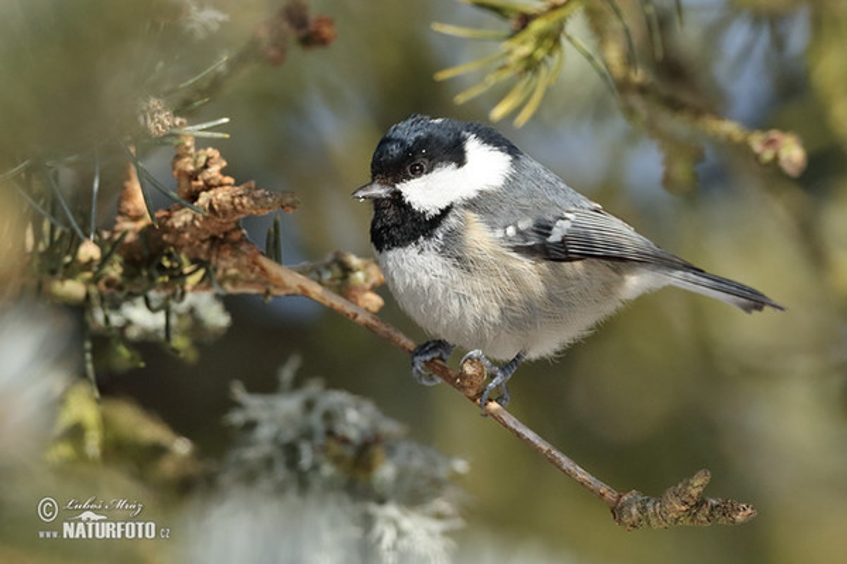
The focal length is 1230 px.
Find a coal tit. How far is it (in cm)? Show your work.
Position in the image: (506, 251)
Edge pixels: (357, 192), (781, 306)
Size in the image = sqrt((781 - 357)^2 + (306 - 192)^2) = 439 px
True size ≈ 10.5 cm
Distance = focal length * true size / size in the image = 1230 * 10.5 / 439 = 29.4 cm
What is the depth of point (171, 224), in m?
0.244
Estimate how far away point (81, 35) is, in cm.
18.8
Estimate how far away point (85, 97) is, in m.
0.192
